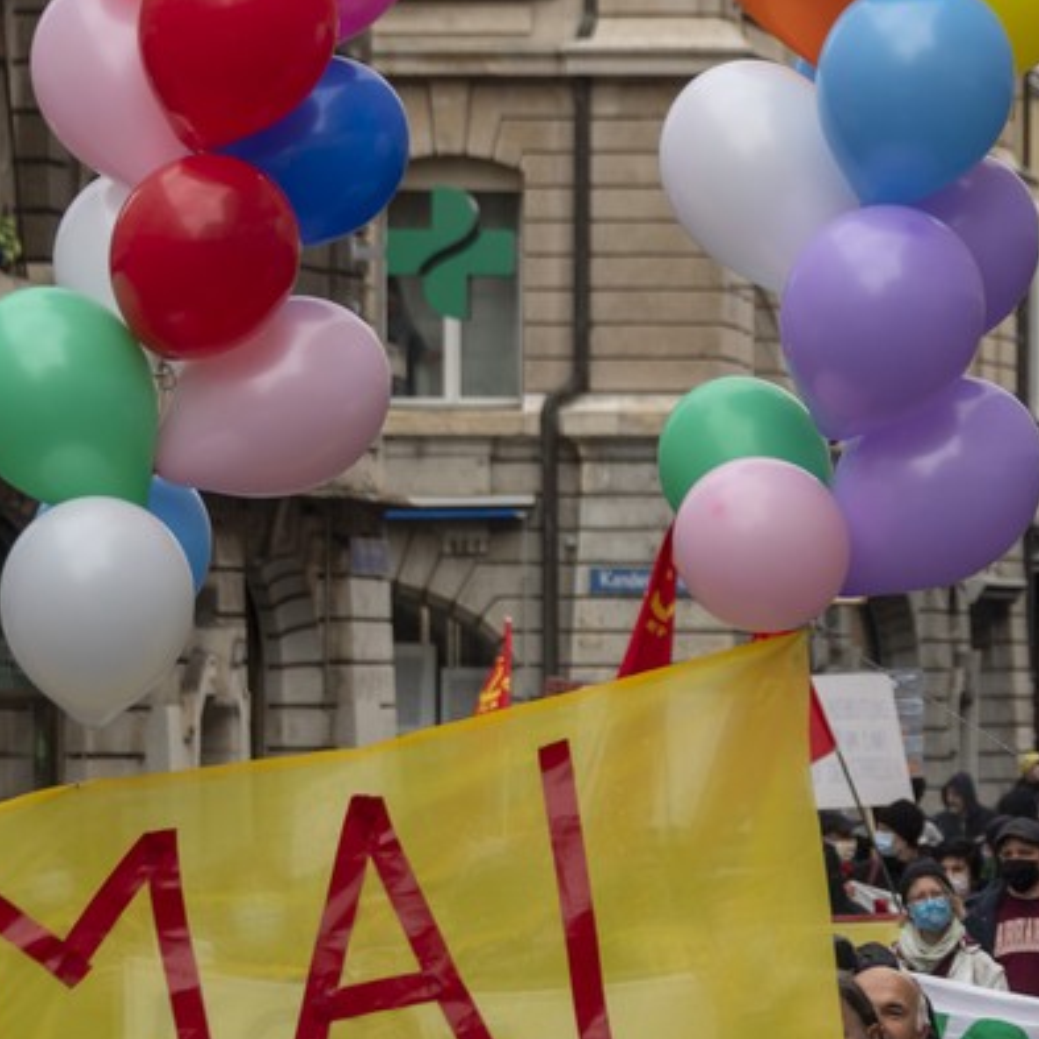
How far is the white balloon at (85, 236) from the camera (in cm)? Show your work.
Endpoints: (102, 176), (89, 297)
Real size ≈ 25.9 cm
Size in pixels = √((102 - 89)² + (297 - 176)²) = 122 px
Focal length ≈ 7400 px
Depth = focal length × real size / size in pixels = 7400 × 25.9 / 122 = 1571.0 cm
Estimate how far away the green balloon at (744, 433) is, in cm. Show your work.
Endpoints: (657, 446), (830, 446)
Real size ≈ 34.8 cm
Size in pixels = 830 - 657 = 173 px
Depth = focal length × real size / size in pixels = 7400 × 34.8 / 173 = 1488.6 cm
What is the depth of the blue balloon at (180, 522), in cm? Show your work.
Endpoints: (152, 477), (209, 571)
Real size ≈ 22.9 cm
Size in pixels = √((209 - 152)² + (571 - 477)²) = 110 px
Depth = focal length × real size / size in pixels = 7400 × 22.9 / 110 = 1540.5 cm
